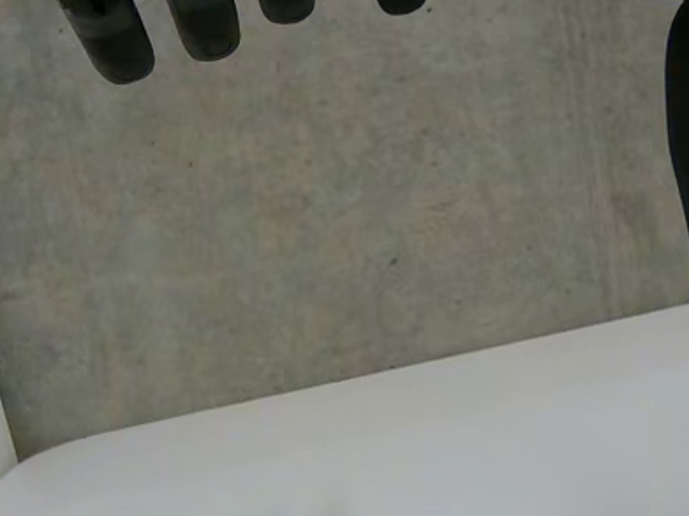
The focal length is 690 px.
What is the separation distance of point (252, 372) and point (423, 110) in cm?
28.6

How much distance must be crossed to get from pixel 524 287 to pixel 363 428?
8.95 inches

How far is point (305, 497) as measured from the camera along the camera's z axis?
16.97 inches

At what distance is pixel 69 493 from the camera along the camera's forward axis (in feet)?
1.711

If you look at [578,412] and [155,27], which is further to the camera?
[155,27]

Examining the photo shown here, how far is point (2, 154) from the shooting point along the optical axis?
0.619 meters

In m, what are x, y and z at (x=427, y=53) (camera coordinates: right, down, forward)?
(0.076, -0.185, 0.625)

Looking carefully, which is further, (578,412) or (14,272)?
(14,272)

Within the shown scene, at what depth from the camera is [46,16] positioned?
0.610m

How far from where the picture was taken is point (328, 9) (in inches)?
24.32

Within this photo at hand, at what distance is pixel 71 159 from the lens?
621 millimetres

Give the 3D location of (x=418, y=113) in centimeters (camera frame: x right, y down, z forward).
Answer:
(6.8, -13.1, 63.0)

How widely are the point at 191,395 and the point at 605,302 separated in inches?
15.82

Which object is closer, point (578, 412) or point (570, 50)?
point (578, 412)

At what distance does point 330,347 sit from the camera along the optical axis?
0.646 m

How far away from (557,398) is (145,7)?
46.7cm

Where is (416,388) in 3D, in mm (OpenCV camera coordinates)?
(62, 111, 582)

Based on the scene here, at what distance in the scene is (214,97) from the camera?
62.1 cm

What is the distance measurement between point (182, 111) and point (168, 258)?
12.8 cm

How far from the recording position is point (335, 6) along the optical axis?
0.618 m

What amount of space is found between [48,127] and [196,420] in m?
0.280
